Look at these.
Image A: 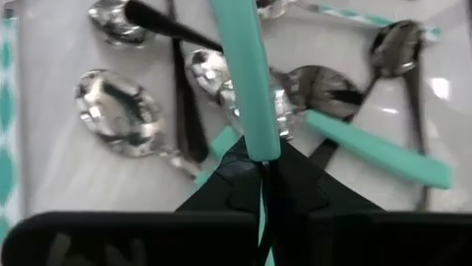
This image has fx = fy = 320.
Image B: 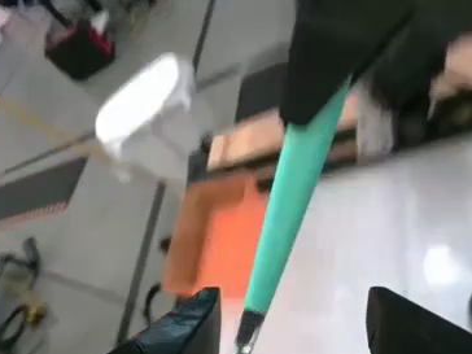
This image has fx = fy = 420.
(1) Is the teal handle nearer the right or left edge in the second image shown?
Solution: right
